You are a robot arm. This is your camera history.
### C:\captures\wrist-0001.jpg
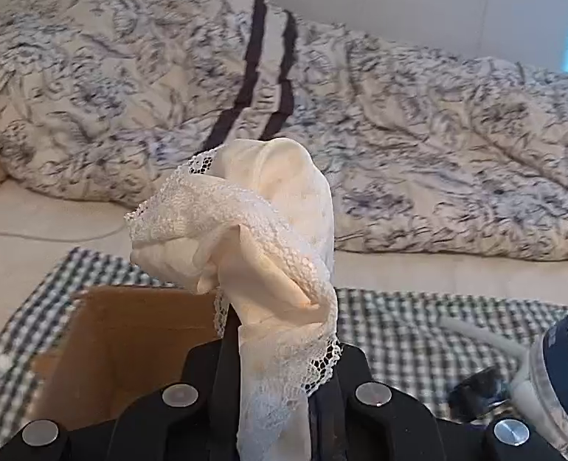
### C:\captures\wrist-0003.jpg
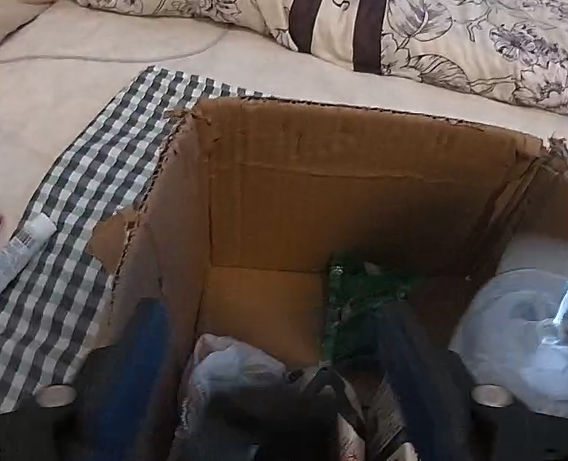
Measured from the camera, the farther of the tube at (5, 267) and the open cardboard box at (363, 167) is the tube.
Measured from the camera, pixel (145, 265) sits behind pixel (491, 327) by 0.056 m.
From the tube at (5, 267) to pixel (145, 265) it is 0.206 m.
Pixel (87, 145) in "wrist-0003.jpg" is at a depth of 0.392 m.
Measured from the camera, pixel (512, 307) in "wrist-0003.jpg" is 0.122 m away.
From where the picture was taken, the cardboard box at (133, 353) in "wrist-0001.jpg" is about 0.424 m away.
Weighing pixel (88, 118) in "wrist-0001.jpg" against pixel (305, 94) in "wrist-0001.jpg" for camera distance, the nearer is pixel (88, 118) in "wrist-0001.jpg".
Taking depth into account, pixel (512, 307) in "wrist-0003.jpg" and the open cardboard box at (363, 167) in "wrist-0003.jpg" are 0.148 m apart.
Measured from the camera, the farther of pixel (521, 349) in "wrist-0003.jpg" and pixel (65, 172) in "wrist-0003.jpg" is pixel (65, 172) in "wrist-0003.jpg".
